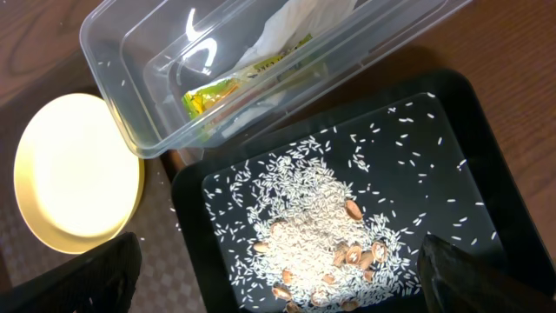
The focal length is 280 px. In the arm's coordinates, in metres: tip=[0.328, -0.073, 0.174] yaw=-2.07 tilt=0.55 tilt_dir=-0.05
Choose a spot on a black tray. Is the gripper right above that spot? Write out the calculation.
Black tray: pixel (527, 266)
Spot straight below the gripper: (324, 203)
Offset right in the picture ≈ 0.154 m
Offset up in the picture ≈ -0.042 m
Picture right, in the arm's axes = (cos(yaw), sin(yaw)) = (cos(-2.07), sin(-2.07)) = (-0.479, -0.878)
Picture up, in the arm's axes = (-sin(yaw), cos(yaw)) = (0.878, -0.479)
Move = offset right * picture right + offset up * picture up = 0.154 * (-0.479, -0.878) + (-0.042) * (0.878, -0.479) = (-0.111, -0.115) m
Target = tip + move = (0.328, -0.073) + (-0.111, -0.115) = (0.217, -0.188) m
Distance to move = sqrt((-0.111)^2 + (-0.115)^2) = 0.160 m
Lined up (within 0.02 m)? 0.160 >= 0.02, so no
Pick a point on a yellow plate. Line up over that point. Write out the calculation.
Yellow plate: pixel (78, 169)
Spot straight below the gripper: (324, 203)
Offset right in the picture ≈ -0.299 m
Offset up in the picture ≈ 0.031 m
Picture right, in the arm's axes = (cos(yaw), sin(yaw)) = (cos(-2.07), sin(-2.07)) = (-0.479, -0.878)
Picture up, in the arm's axes = (-sin(yaw), cos(yaw)) = (0.878, -0.479)
Move = offset right * picture right + offset up * picture up = -0.299 * (-0.479, -0.878) + 0.031 * (0.878, -0.479) = (0.170, 0.248) m
Target = tip + move = (0.328, -0.073) + (0.170, 0.248) = (0.498, 0.175) m
Distance to move = sqrt(0.170^2 + 0.248^2) = 0.301 m
Lined up already (within 0.02 m)? 0.301 >= 0.02, so no
